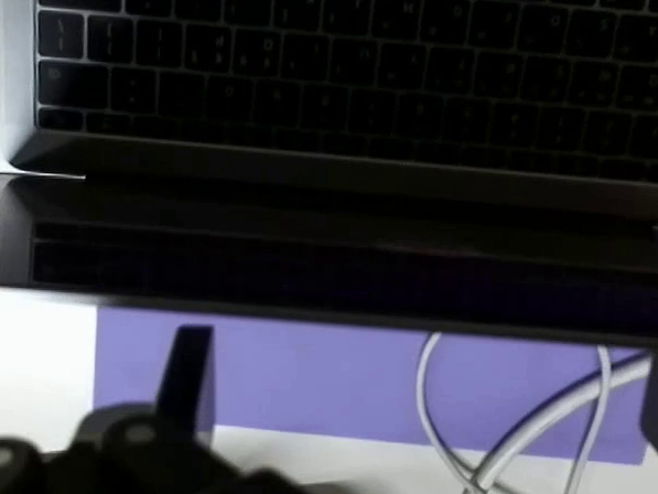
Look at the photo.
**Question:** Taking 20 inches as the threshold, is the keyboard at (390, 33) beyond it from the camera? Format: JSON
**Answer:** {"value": false}

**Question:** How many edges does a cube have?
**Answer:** A cube has 12 edges.

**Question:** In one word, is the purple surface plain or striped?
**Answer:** Plain

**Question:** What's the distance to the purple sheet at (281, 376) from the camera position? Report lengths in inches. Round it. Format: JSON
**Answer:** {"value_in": 14}

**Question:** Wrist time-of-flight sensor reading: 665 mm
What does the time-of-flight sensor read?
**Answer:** The time-of-flight sensor reads 665 mm.

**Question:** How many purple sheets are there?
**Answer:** One

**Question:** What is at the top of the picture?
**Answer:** A laptop keyboard

